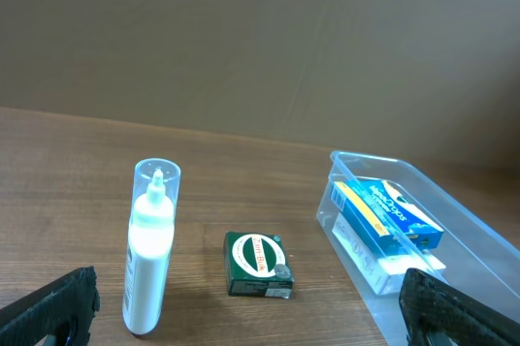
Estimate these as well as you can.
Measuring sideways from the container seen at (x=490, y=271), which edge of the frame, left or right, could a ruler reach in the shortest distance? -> right
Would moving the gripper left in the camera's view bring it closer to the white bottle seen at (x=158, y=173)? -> yes
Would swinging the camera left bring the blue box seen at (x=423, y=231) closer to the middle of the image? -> no
